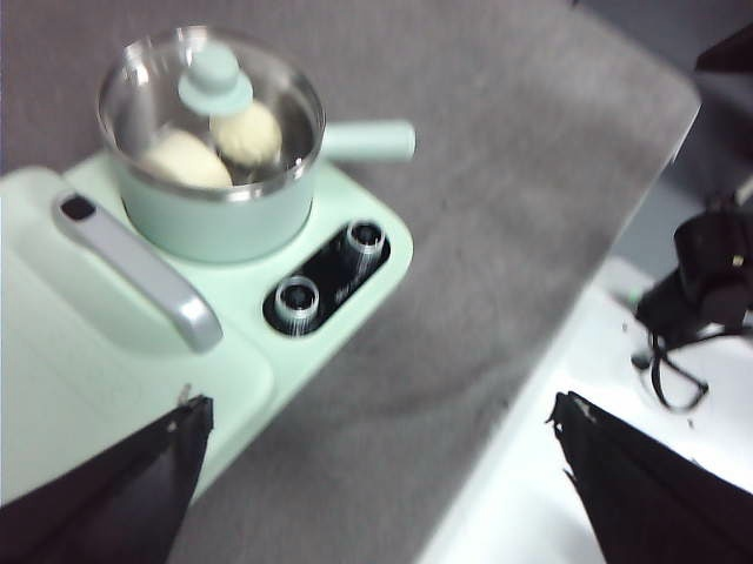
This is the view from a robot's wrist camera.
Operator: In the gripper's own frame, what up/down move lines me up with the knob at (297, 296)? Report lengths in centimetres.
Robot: down: 8.1
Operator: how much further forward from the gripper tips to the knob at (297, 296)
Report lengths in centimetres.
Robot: 27.1
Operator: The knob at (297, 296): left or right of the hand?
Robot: left
